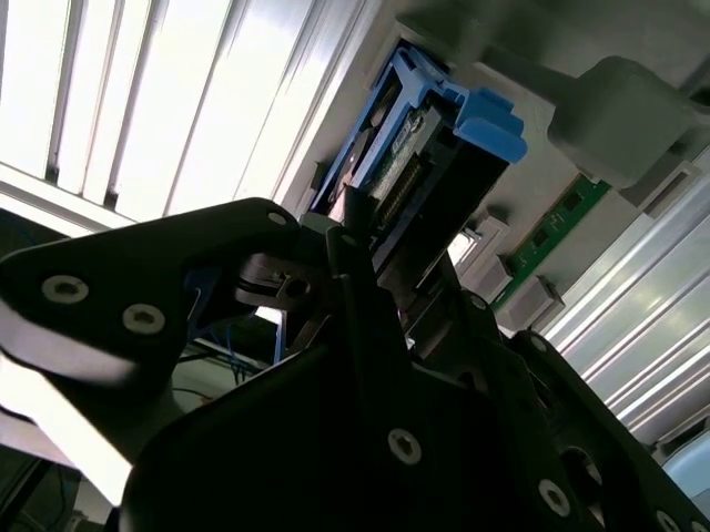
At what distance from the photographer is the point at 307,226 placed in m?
0.123

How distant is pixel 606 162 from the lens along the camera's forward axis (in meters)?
0.129

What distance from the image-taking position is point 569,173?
0.882ft

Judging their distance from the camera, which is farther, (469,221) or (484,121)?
(469,221)

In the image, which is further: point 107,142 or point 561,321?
point 561,321

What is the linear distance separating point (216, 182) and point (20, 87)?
0.414 feet

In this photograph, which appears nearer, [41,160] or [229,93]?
[229,93]

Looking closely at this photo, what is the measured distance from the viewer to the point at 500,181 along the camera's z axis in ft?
0.895

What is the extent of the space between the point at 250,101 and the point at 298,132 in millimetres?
34

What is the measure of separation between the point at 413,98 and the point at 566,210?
16.6 centimetres

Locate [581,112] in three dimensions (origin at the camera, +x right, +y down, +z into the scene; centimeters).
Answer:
(6.6, -4.4, 12.5)

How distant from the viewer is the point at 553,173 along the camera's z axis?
0.269 m

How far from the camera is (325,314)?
0.323ft

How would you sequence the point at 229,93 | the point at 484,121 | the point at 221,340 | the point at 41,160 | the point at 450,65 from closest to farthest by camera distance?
the point at 484,121
the point at 450,65
the point at 229,93
the point at 41,160
the point at 221,340

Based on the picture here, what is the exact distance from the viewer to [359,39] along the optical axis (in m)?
0.241

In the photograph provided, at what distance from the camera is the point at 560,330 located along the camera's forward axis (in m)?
0.344

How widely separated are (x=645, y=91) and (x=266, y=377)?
0.122m

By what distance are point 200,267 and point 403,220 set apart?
6.4cm

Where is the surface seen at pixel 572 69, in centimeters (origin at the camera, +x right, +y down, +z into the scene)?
(12.1, -10.7, 24.0)

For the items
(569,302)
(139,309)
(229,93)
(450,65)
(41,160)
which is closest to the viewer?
(139,309)

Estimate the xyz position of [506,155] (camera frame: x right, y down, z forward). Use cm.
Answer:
(4.0, -2.8, 11.6)

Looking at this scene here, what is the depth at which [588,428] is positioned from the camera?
0.100 metres

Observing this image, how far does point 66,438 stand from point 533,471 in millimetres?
74
